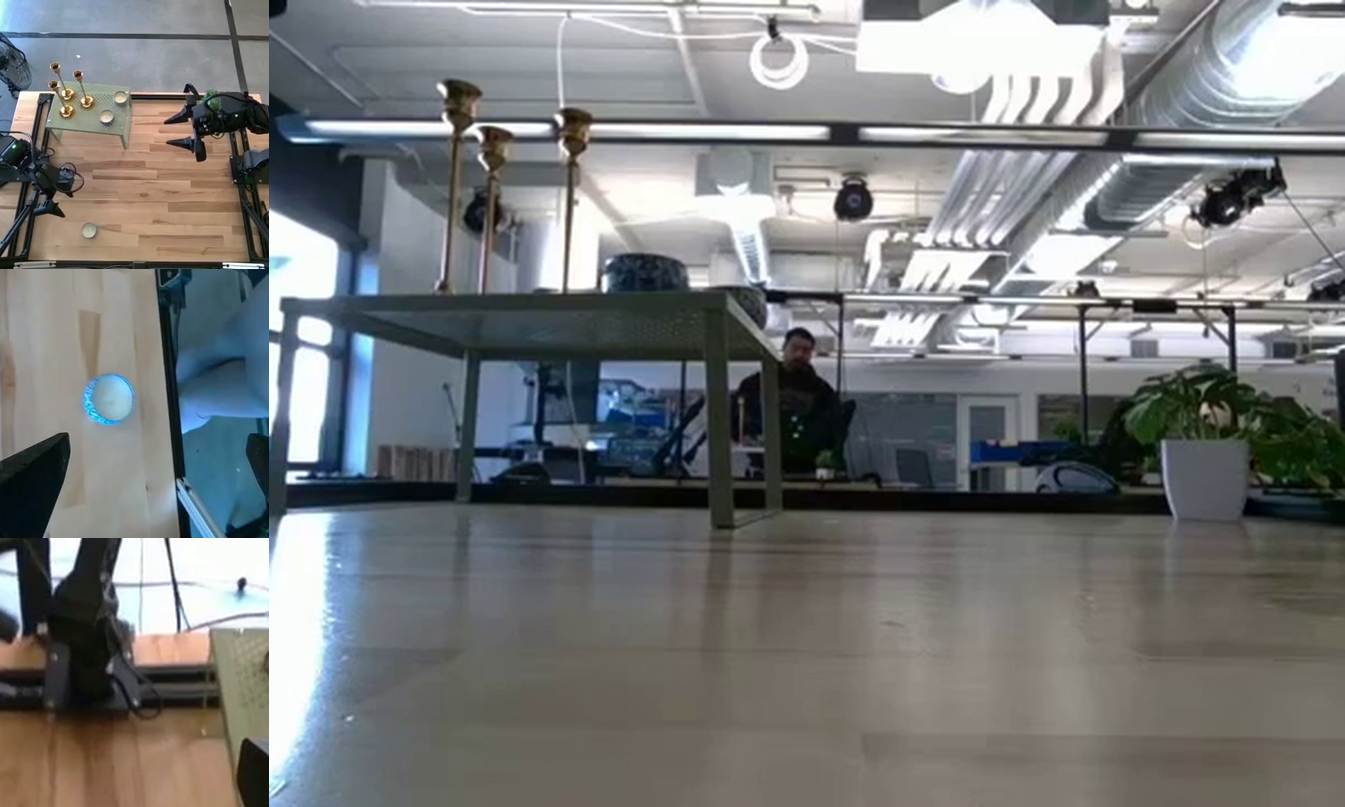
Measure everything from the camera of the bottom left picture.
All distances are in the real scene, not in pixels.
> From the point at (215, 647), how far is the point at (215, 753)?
153 mm.
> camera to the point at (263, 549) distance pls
3303 mm.
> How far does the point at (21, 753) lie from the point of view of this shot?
679 mm.
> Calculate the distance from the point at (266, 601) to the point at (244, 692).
2357 mm.
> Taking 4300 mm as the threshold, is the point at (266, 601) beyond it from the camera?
No.
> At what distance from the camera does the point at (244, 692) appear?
546 mm.
